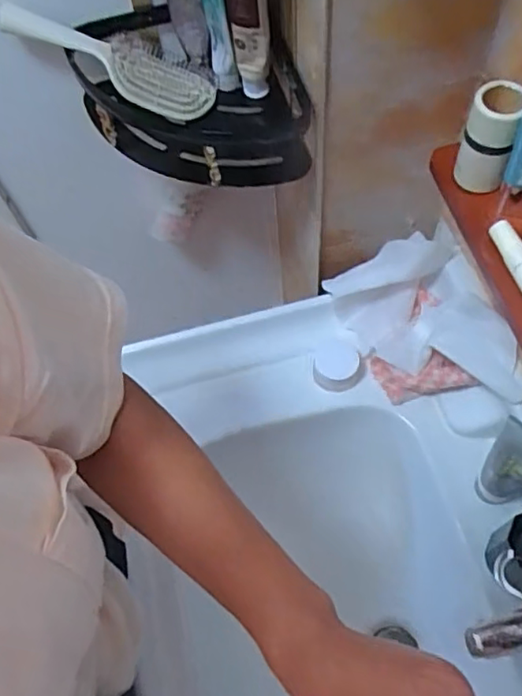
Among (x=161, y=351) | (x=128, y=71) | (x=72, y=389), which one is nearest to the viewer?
(x=72, y=389)

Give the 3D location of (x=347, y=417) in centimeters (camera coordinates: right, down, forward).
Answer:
(9.9, 7.9, 69.3)

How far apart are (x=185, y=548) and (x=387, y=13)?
0.433 meters

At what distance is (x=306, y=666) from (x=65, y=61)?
1.984 feet

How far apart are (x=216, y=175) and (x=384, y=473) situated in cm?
37.7

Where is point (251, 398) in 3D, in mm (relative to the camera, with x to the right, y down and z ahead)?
(-12, 60, 725)

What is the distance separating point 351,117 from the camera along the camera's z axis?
0.561 meters

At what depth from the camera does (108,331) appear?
0.401m

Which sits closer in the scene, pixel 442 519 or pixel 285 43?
pixel 285 43

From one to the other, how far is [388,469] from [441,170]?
0.345m

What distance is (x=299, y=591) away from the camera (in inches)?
13.68

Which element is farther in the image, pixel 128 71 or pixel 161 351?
pixel 161 351

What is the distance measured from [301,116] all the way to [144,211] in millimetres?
306

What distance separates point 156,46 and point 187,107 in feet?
0.265

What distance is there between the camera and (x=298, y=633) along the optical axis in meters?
0.323

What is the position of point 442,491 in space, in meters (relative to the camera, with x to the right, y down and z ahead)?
(0.203, 0.159, 0.669)

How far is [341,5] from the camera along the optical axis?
1.531 ft

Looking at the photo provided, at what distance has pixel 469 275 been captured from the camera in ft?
2.275

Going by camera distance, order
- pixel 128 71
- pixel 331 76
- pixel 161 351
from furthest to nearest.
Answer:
pixel 161 351 > pixel 128 71 > pixel 331 76

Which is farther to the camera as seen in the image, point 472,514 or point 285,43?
point 472,514

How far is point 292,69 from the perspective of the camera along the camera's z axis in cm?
57.4

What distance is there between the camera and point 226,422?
2.367 ft

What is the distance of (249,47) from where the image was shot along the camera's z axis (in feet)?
2.002
